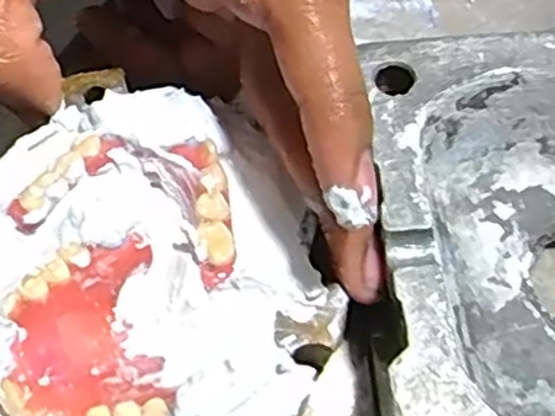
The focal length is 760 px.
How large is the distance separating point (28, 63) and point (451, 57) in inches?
4.47

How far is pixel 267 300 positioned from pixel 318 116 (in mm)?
51

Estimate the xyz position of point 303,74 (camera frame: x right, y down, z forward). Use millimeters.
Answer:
(6, -29, 165)

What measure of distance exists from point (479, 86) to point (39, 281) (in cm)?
12.5

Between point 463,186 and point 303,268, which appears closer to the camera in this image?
point 303,268

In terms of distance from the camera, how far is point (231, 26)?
20.7cm

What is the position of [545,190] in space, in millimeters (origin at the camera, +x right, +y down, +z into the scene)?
(80, -5, 223)

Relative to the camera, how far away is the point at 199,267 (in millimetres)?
192

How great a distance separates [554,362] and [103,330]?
0.117m

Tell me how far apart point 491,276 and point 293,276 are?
5.9 cm

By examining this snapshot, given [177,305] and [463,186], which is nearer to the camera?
[177,305]

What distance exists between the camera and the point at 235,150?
20.9 centimetres

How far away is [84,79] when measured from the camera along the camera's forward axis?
218mm

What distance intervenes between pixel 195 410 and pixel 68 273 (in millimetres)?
47

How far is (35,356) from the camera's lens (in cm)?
17.6

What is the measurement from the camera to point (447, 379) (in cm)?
16.8

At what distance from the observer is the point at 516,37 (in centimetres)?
21.1

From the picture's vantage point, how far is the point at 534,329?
0.203 m

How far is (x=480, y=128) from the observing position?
0.220 m

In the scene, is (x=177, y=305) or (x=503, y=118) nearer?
(x=177, y=305)

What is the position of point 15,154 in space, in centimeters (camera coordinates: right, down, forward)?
(-6.9, -1.4, 20.4)
